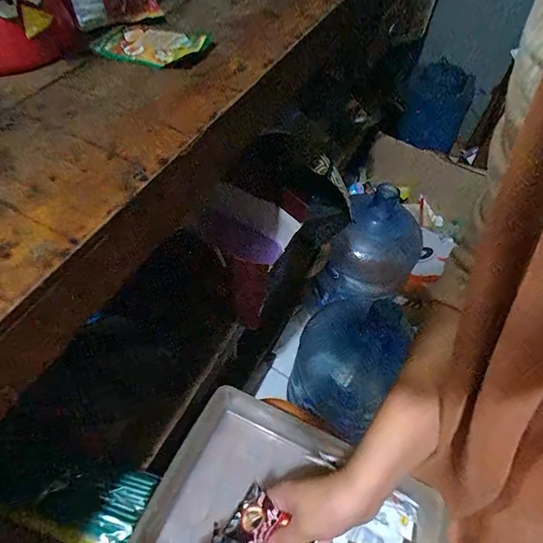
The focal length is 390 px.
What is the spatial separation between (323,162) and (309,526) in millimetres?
598

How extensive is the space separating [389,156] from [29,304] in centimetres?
135.5

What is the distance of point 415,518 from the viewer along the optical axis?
440mm

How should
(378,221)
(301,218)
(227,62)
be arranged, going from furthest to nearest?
(378,221) → (301,218) → (227,62)

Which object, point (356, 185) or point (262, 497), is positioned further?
point (356, 185)

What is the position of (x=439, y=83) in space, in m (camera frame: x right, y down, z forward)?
(0.599, -0.671, 1.405)

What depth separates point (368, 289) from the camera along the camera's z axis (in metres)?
1.015

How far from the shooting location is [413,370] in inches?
13.62

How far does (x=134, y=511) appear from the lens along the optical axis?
19.07 inches

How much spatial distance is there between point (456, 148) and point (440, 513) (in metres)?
1.435

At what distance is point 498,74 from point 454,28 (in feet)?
0.856

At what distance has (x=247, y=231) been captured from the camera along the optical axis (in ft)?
2.090

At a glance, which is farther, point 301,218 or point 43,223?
point 301,218

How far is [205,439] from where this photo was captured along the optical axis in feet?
1.579

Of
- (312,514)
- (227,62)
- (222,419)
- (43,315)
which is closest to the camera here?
(43,315)

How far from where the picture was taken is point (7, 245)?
0.770ft

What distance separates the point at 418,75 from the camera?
4.494 feet

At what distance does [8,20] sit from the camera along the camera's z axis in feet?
1.086

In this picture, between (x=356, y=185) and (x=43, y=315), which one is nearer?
(x=43, y=315)

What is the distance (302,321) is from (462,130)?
38.73 inches

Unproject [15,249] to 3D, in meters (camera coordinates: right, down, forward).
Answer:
(-0.152, -0.013, 0.233)

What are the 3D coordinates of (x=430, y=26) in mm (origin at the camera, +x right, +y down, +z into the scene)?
(537, -827, 1326)

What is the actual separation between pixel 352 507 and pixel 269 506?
8.1cm
